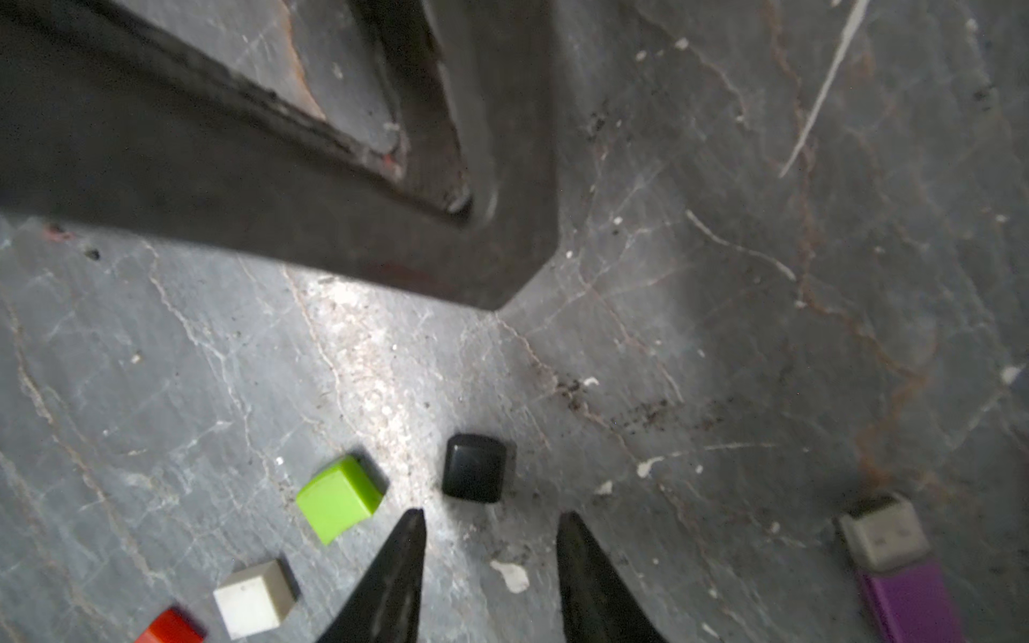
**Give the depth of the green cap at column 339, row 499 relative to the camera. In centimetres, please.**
Estimated at 10.3 centimetres.

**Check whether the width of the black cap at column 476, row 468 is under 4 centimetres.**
yes

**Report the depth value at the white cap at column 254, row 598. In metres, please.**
It's roughly 0.110 metres from the lens.

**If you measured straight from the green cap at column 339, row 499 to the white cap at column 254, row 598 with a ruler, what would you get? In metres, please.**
Around 0.044 metres, point to point.

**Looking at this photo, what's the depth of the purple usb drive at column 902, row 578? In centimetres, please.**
Looks like 9.4 centimetres.

